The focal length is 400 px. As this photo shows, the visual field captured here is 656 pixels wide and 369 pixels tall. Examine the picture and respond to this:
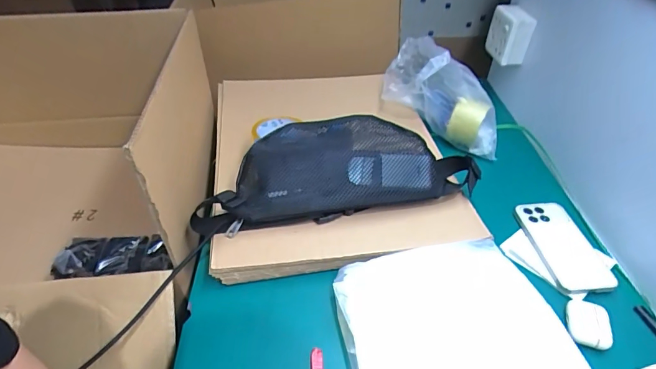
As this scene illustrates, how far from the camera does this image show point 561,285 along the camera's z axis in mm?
518

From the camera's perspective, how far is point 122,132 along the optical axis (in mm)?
815

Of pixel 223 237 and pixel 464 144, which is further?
pixel 464 144

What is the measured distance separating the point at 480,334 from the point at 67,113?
0.845m

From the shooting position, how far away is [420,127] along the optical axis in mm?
754

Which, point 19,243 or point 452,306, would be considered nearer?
point 452,306

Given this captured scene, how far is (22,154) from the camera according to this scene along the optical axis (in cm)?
82.4

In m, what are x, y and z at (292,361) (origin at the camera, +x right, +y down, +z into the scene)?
(-0.041, 0.200, 0.451)

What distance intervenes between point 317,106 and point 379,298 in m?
0.532

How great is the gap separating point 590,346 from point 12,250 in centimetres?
106.5

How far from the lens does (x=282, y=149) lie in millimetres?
555

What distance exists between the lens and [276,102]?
878 millimetres

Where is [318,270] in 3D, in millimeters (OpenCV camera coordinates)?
(-12, 113, 523)

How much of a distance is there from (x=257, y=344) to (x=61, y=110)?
661 millimetres

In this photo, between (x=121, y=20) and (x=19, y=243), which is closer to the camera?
(x=121, y=20)

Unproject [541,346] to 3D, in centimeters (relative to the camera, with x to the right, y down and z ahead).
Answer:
(23.5, 17.8, 43.7)

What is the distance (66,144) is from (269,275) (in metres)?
0.600

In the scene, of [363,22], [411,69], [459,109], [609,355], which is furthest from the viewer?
[363,22]

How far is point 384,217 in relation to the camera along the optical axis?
574 mm

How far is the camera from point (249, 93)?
2.824 ft

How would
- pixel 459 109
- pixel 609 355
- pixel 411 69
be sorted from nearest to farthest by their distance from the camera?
pixel 609 355 → pixel 459 109 → pixel 411 69

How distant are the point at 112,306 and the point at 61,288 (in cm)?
6.8

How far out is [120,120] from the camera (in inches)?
31.61
